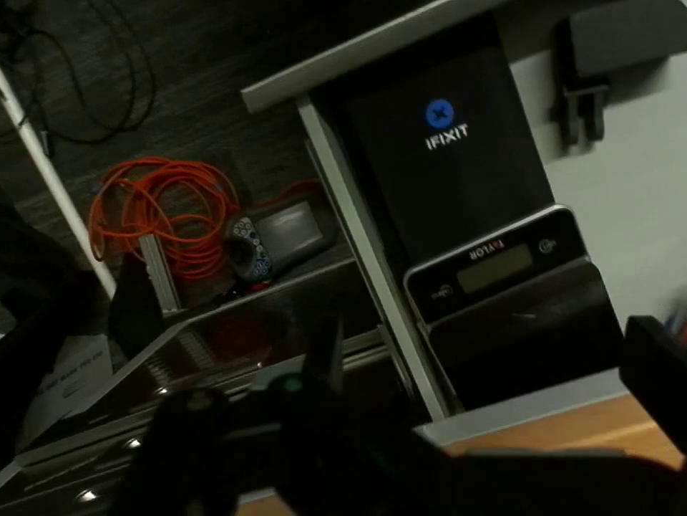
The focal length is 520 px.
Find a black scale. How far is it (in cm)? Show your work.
Position in the image: (521, 328)
Opposite edges: (432, 351), (601, 278)
Span in pixels = √((601 - 432)² + (351 - 278)²) = 184 px
True span ≈ 15.1 cm
Depth = focal length · true span / span in pixels = 520 · 15.1 / 184 = 42.7 cm
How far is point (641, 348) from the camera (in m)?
0.148
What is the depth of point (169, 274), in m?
1.290
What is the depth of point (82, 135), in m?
1.298
